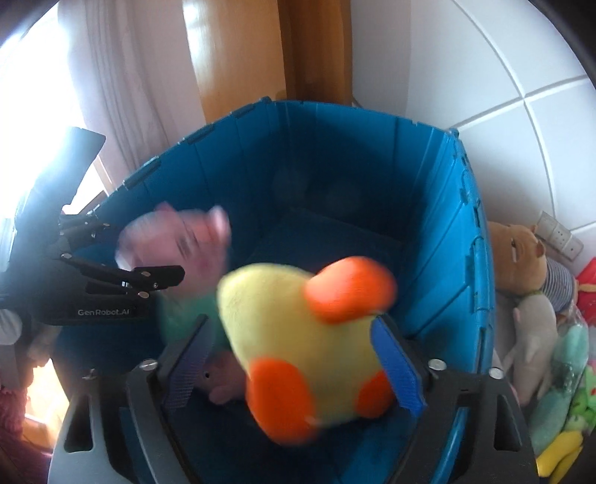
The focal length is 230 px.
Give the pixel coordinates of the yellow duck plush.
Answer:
(309, 343)

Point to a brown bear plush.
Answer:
(522,257)

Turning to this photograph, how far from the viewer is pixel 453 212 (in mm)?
199

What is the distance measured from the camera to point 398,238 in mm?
525

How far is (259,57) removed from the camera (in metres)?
0.369

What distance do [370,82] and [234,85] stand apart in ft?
1.114

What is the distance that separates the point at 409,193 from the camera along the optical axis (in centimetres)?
43.4

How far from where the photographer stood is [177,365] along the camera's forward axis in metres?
0.071

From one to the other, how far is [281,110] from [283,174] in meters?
0.165

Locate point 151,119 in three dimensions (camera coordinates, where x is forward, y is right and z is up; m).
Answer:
(0.866, -0.729, 0.691)

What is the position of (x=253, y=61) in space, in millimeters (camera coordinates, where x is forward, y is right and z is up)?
(383, -92, 439)

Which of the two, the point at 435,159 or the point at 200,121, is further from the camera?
the point at 200,121

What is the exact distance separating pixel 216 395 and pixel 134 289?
0.792ft

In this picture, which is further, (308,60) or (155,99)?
(155,99)

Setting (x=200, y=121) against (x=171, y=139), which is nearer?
(x=200, y=121)

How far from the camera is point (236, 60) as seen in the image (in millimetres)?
392

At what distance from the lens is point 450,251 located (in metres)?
0.182

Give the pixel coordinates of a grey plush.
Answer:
(533, 335)

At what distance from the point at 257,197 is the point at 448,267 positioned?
0.413 meters

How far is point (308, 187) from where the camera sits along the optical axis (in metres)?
0.563
